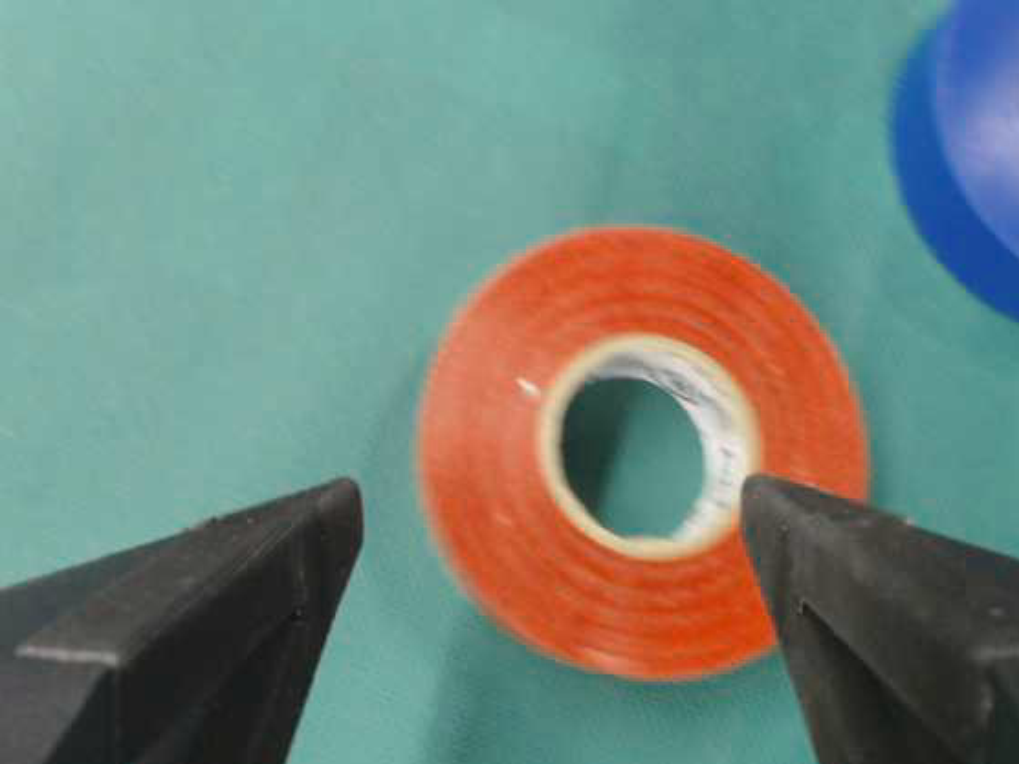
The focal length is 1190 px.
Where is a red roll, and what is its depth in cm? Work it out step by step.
Location: (662, 306)
Edges: (520, 636), (747, 264)
Size in pixels = √((747 − 520)² + (636 − 264)²) = 436 px
Physical size ≈ 7.2 cm
Depth = focal length × physical size / size in pixels = 1190 × 7.2 / 436 = 19.7 cm
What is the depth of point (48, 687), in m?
0.083
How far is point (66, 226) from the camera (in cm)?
19.9
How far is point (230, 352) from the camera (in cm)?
20.1
